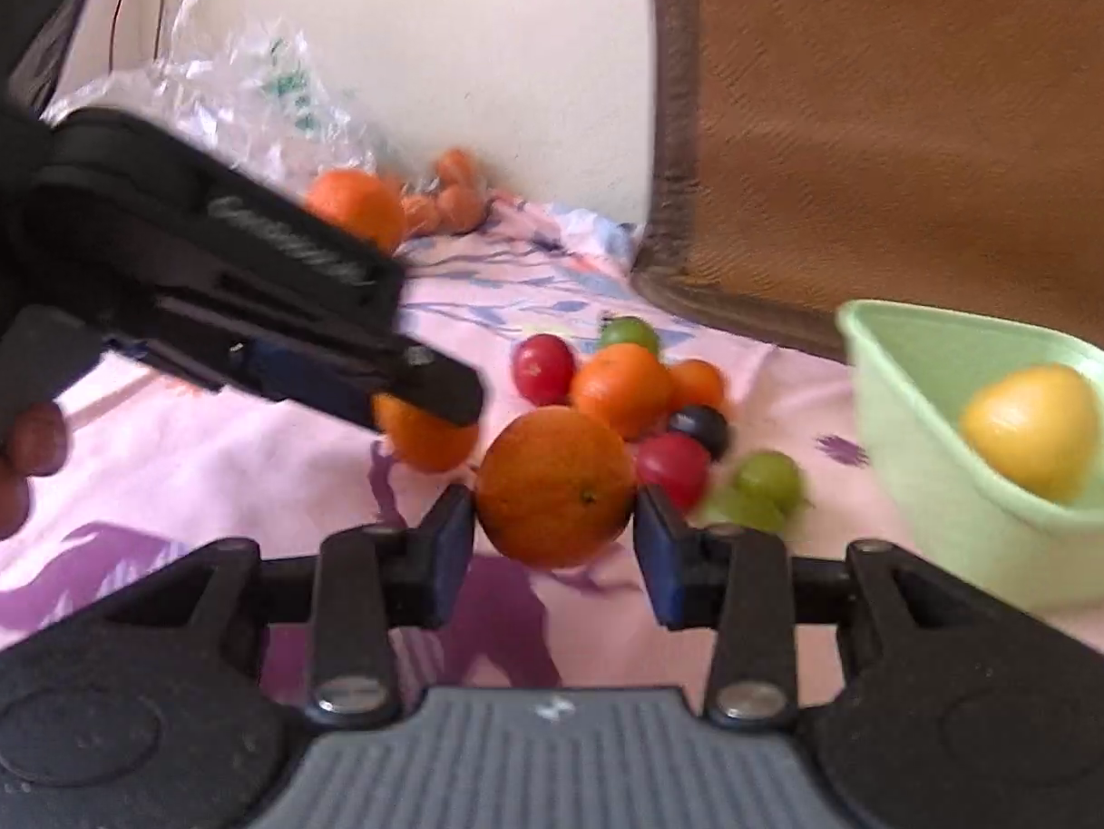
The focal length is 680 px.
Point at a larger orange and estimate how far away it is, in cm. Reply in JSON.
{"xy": [553, 480], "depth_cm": 12.8}
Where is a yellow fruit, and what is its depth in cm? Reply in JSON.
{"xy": [1031, 423], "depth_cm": 19.6}
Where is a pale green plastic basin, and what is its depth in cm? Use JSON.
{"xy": [1067, 550], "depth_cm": 14.8}
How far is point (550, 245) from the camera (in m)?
0.512
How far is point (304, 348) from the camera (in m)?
0.158
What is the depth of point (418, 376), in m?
0.176
